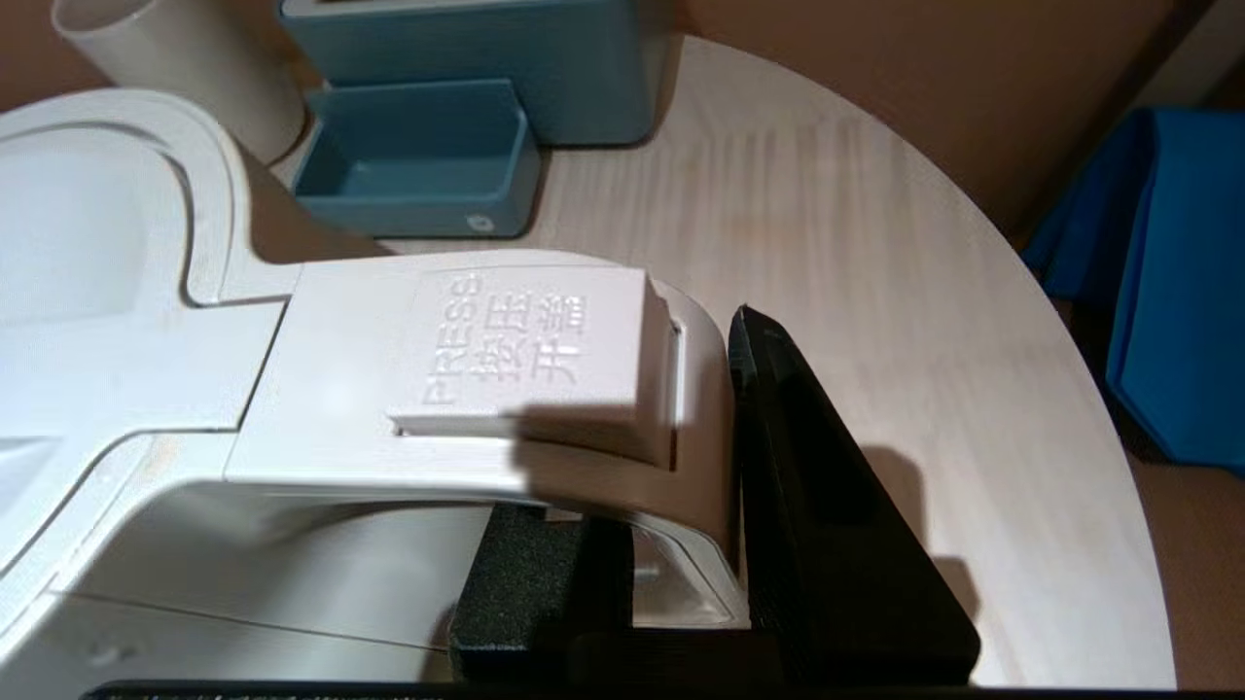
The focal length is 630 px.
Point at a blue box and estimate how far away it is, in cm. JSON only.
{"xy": [421, 166], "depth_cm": 34.0}
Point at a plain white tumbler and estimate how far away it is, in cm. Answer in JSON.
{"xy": [166, 45], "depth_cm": 30.0}
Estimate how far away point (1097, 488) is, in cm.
21.7
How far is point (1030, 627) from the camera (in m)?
0.20
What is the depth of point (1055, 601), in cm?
20.5
